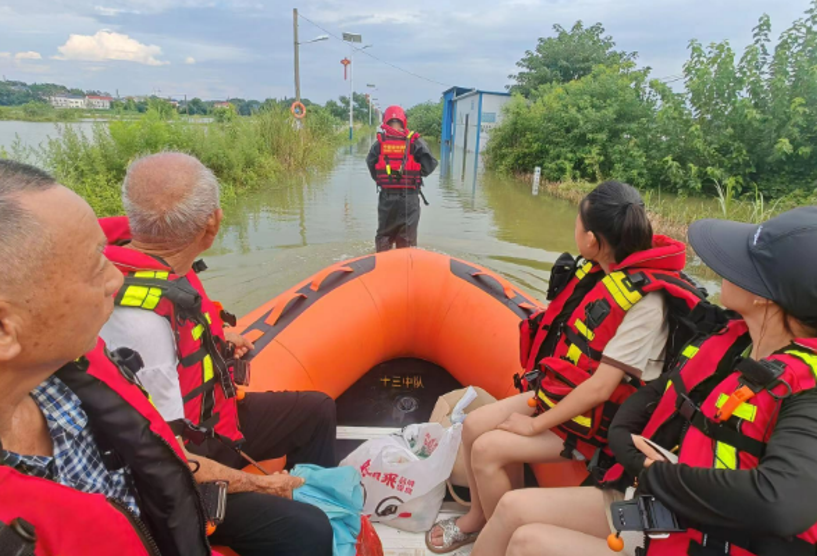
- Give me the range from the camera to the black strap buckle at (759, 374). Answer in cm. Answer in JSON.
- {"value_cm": 113.9}
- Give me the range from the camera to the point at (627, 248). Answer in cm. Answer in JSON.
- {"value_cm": 166.2}
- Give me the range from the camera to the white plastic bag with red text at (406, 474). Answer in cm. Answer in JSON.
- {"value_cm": 191.0}
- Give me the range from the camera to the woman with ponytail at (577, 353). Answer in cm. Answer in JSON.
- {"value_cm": 171.1}
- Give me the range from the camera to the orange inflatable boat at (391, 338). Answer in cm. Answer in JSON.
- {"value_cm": 264.8}
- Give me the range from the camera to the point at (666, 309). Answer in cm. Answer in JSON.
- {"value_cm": 161.8}
